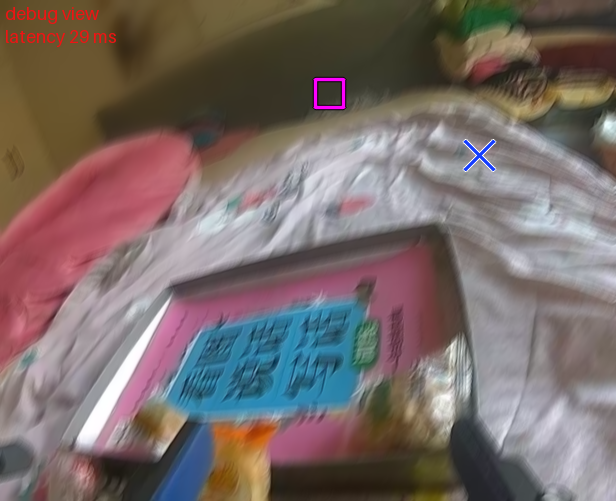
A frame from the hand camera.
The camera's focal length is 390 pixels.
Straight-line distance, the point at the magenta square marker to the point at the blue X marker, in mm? 1605
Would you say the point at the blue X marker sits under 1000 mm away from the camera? Yes.
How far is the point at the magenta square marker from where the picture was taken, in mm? 1987
